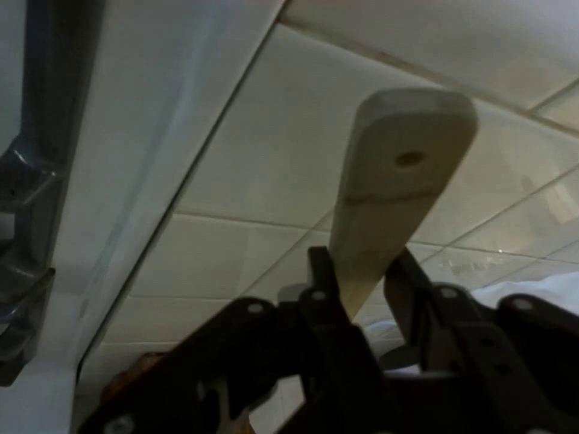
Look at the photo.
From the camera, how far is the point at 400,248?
145mm.
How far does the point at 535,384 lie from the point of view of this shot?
85mm.
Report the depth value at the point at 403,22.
140mm.
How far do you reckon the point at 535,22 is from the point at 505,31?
10mm.
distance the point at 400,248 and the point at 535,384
65mm.
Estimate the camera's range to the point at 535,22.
148mm.
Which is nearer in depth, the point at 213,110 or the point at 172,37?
The point at 172,37.
